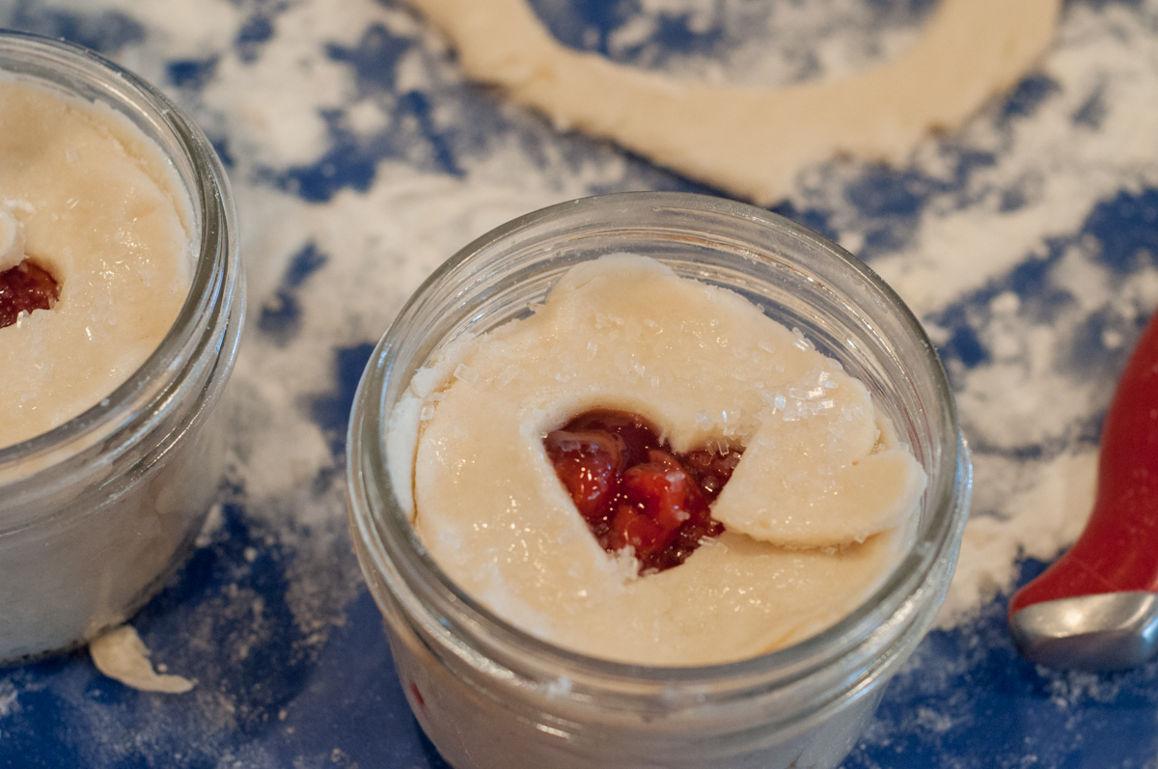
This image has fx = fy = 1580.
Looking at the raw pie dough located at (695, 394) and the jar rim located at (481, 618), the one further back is the raw pie dough.
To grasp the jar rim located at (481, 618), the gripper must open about 3.0 inches.
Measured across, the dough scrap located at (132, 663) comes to 0.3 inches.
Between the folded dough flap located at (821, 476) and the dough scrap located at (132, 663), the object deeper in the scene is the dough scrap.
